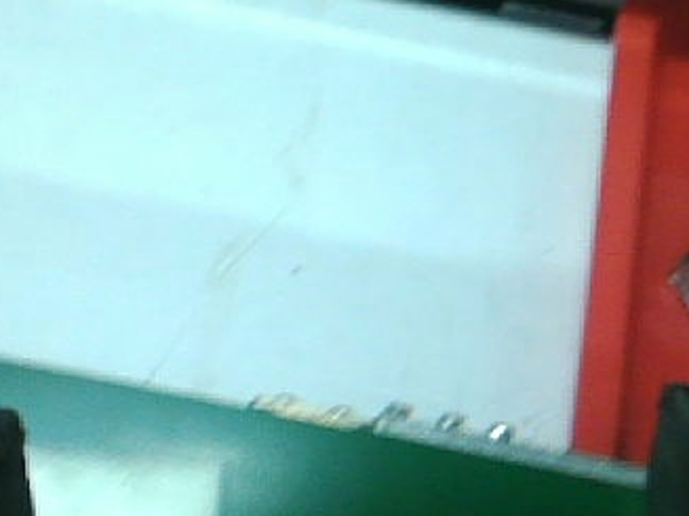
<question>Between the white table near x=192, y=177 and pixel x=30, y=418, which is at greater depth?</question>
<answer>Farther: the white table near x=192, y=177</answer>
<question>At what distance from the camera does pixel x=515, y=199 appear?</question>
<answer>The depth is 14.6 inches.</answer>
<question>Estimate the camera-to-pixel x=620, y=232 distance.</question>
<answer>The depth is 13.3 inches.</answer>
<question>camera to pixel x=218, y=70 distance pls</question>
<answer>It's roughly 15.0 inches from the lens.</answer>
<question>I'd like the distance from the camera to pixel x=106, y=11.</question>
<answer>15.2 inches, roughly.</answer>
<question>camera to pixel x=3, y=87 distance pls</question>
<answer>Roughly 14.8 inches.</answer>
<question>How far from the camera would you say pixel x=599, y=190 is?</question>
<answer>Pixel x=599, y=190 sits about 13.5 inches away.</answer>
